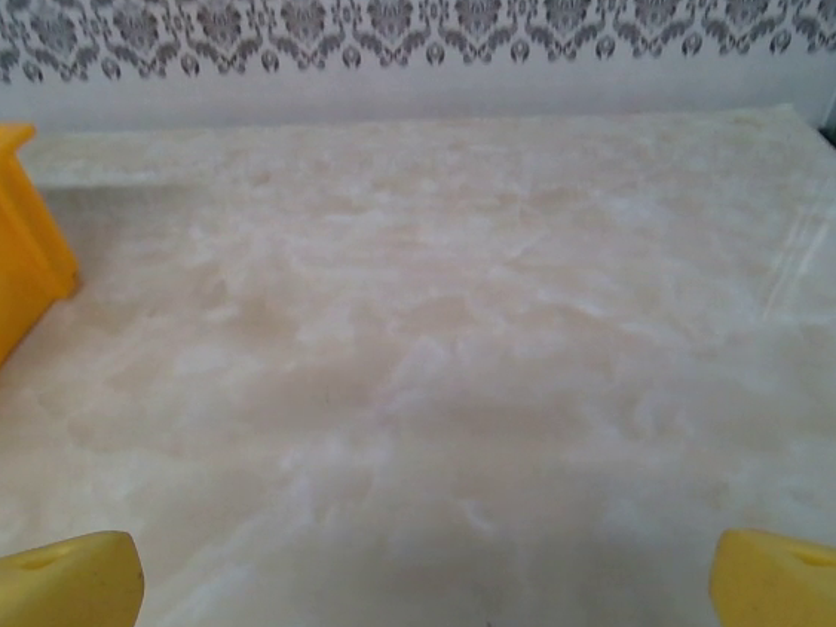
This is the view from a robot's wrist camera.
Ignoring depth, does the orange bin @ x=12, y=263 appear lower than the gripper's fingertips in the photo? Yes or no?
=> No
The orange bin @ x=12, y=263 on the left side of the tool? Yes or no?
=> Yes
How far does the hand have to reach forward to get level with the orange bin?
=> Approximately 18.3 centimetres
